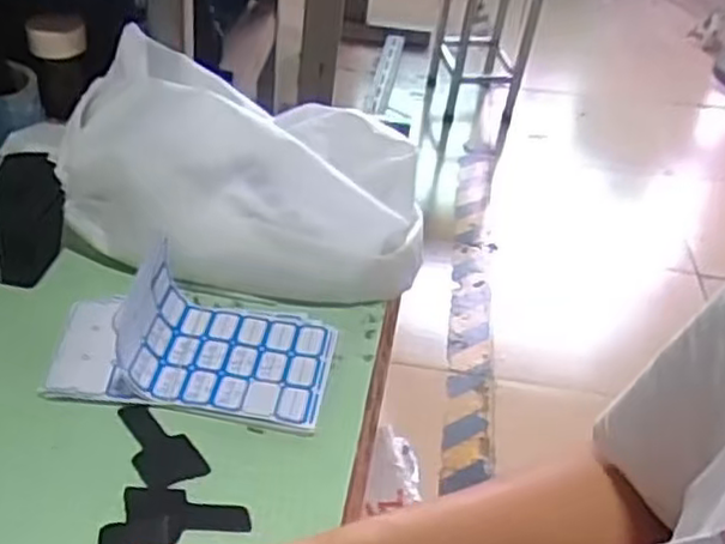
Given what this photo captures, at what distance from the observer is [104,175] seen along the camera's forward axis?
2.313 feet

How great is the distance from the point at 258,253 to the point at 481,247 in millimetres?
1570

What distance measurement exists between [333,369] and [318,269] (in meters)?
0.103

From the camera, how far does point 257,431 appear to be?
0.582m

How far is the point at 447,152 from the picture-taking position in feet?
9.264

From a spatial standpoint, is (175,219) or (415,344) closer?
(175,219)

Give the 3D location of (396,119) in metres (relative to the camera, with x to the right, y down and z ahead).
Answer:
(0.088, -0.471, 2.723)

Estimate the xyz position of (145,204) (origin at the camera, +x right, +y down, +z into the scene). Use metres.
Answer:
(-0.191, -0.059, 0.701)

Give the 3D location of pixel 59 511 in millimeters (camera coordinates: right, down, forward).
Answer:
(-204, 160, 504)

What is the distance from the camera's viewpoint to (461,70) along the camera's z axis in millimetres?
2744

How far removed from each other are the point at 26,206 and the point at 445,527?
17.93 inches

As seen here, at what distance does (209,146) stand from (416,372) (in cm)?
112.6

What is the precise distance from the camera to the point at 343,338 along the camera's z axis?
676 mm

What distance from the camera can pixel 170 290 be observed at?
0.674m

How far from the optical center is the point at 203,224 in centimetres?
70.3

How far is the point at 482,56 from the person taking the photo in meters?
2.835

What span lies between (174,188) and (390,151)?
0.712 feet

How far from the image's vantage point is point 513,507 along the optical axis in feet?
1.316

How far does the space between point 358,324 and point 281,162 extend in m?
0.151
